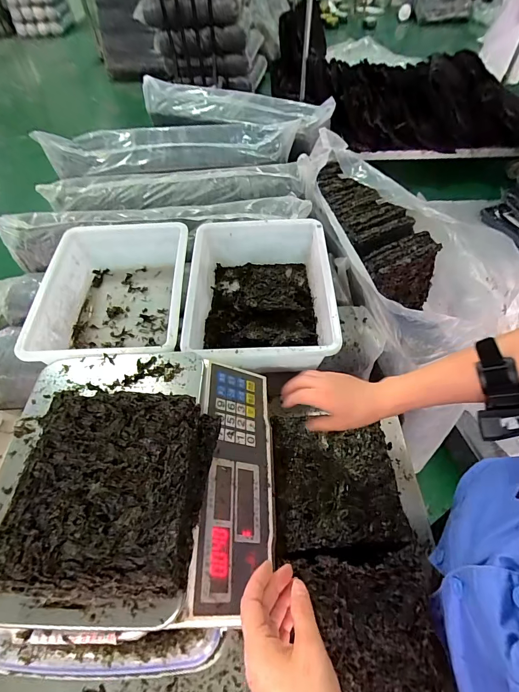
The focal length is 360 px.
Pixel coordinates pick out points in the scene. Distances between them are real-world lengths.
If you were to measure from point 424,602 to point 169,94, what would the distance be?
64.37 inches

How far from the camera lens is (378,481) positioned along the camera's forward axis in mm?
529

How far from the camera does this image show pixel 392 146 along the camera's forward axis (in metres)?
2.110

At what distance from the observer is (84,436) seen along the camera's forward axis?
40.5 cm

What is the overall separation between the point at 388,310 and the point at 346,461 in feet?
0.849

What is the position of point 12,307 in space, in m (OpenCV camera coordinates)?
(-0.559, -0.087, 0.810)

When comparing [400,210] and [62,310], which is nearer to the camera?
[62,310]

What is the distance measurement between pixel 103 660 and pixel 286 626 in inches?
9.21

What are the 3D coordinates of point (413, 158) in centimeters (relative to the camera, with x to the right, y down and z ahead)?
(94.2, -114.8, 219.2)

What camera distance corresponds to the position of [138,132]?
3.652 ft

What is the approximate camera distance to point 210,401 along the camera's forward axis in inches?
19.98

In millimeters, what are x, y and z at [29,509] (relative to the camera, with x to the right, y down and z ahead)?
(-230, 164, 357)

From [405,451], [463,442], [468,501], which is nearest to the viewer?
[468,501]

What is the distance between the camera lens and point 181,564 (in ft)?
1.155

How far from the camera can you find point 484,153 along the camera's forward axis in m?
2.195

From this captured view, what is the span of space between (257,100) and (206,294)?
0.898m

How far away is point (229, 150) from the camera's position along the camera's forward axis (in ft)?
3.616

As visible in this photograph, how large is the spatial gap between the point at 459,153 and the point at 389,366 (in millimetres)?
2060

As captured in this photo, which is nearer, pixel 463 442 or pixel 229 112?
pixel 463 442

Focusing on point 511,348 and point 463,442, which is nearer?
point 511,348

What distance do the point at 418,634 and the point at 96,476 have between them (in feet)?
1.298

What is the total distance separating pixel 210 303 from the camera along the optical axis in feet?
2.598

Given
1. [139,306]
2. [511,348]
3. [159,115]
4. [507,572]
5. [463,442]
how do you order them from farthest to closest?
[159,115] → [463,442] → [139,306] → [511,348] → [507,572]
